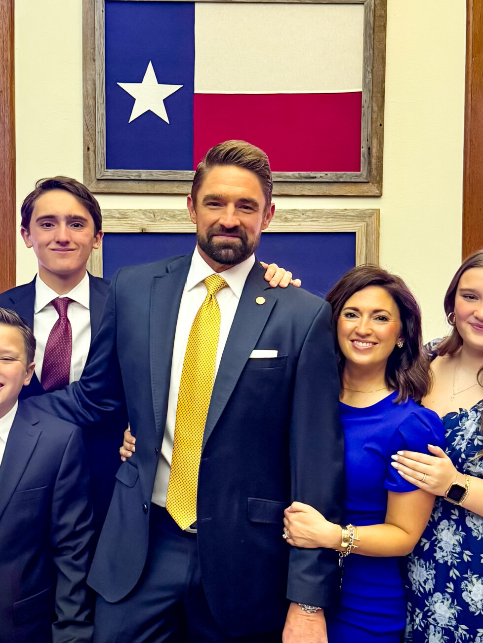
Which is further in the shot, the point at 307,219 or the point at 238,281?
the point at 307,219

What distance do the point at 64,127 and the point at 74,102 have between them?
104 millimetres

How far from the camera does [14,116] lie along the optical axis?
10.6ft

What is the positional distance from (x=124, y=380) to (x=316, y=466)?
0.53 meters

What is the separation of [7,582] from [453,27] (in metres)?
2.59

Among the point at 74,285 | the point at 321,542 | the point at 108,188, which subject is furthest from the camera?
the point at 108,188

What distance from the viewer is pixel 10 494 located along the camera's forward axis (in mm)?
1980

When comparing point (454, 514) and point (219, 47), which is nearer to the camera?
point (454, 514)

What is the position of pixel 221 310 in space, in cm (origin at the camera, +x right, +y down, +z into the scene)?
(-5, -3, 210)

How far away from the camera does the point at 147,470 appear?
202cm

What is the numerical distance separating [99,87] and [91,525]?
184 cm

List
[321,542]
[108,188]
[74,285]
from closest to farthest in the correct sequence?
[321,542], [74,285], [108,188]

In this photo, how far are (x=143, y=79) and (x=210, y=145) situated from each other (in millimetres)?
364

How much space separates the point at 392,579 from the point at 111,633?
0.69m

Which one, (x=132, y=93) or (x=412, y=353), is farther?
(x=132, y=93)

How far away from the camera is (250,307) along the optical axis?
6.70ft

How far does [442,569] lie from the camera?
2.11 m

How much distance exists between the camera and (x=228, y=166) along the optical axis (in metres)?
2.05

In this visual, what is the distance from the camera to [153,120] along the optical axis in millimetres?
3262

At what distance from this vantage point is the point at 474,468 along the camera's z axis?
6.97ft

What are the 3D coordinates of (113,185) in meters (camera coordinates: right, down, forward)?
(-0.50, -0.53, 3.24)

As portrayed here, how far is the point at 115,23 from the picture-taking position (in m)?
3.22

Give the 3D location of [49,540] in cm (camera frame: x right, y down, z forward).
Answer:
(-47, 53, 205)
